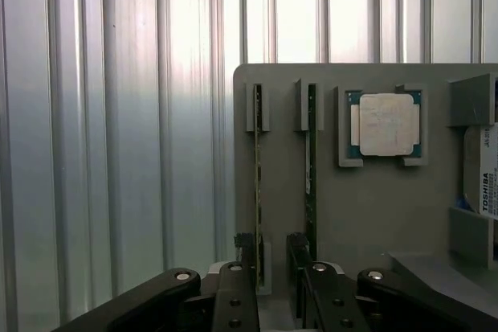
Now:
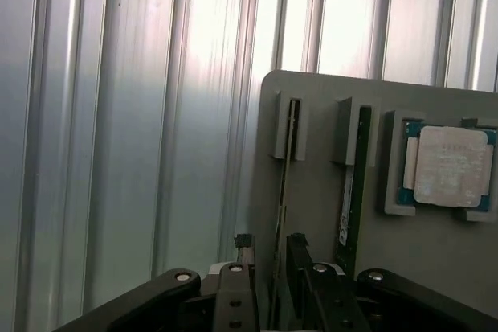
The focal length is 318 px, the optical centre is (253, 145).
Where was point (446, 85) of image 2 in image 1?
[381, 61]
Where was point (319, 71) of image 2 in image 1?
[277, 62]
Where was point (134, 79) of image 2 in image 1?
[132, 84]
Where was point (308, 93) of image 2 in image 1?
[267, 79]
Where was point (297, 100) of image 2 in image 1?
[258, 85]
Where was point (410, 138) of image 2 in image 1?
[352, 106]
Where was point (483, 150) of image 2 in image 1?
[411, 109]
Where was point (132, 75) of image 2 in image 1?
[131, 81]
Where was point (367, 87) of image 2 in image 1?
[314, 69]
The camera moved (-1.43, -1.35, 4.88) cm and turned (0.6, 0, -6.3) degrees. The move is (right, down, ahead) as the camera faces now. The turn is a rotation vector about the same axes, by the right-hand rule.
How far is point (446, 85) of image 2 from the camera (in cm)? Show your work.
Match in image 1: (381, 61)
Lens distortion: small
With the camera's turn undone = (381, 61) rotated by (-0.6, 0, 6.3) degrees = (389, 79)
Parallax in x = 389 - 446 = -57 px
Pixels from centre = 389 - 253 = 136 px
Depth = (focal length * move right - pixels from centre * move ahead) / parallax = (318 * (-1.43) - 136 * 4.88) / (-57) = (-454.74 - 663.68) / (-57) = -1118.42 / (-57) = 19.6 cm
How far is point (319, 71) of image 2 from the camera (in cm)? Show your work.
Match in image 1: (277, 62)
Lens distortion: small
With the camera's turn undone = (277, 62) rotated by (-0.6, 0, 6.3) degrees = (286, 69)
Parallax in x = 286 - 319 = -33 px
Pixels from centre = 286 - 253 = 33 px
Depth = (focal length * move right - pixels from centre * move ahead) / parallax = (318 * (-1.43) - 33 * 4.88) / (-33) = (-454.74 - 161.04) / (-33) = -615.78 / (-33) = 18.7 cm
